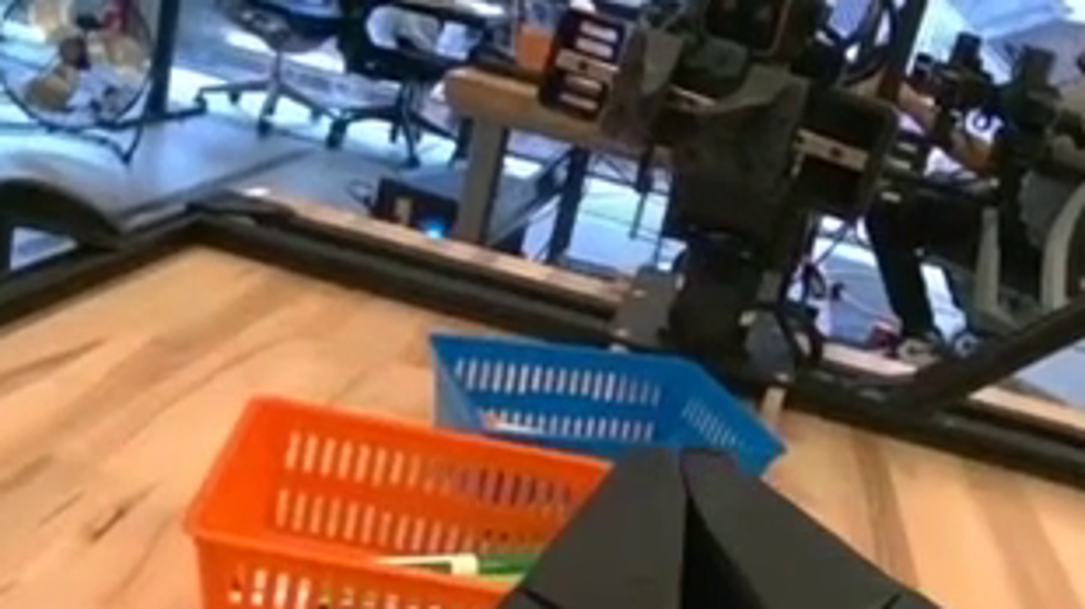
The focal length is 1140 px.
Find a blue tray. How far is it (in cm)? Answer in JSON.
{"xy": [582, 400], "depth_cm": 60.4}
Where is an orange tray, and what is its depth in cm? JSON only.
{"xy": [341, 488], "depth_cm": 46.0}
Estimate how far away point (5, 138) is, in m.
3.927
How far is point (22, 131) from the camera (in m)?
4.042
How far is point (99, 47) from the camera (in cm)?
413.0
